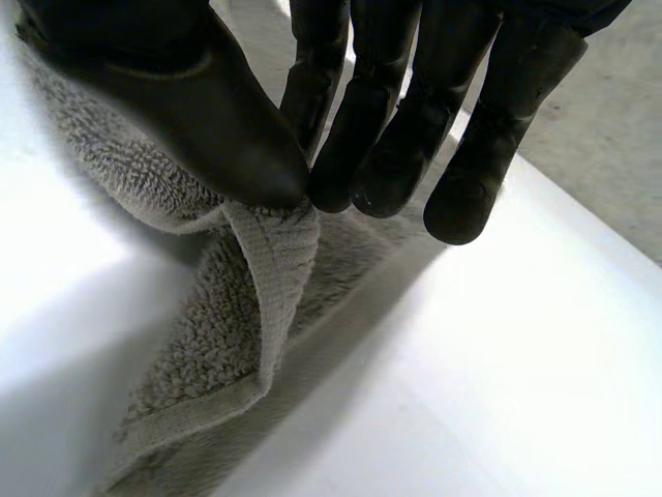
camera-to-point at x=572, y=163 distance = 574 millimetres.
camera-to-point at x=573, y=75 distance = 545 millimetres.
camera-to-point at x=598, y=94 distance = 536 millimetres.
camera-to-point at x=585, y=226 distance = 507 millimetres.
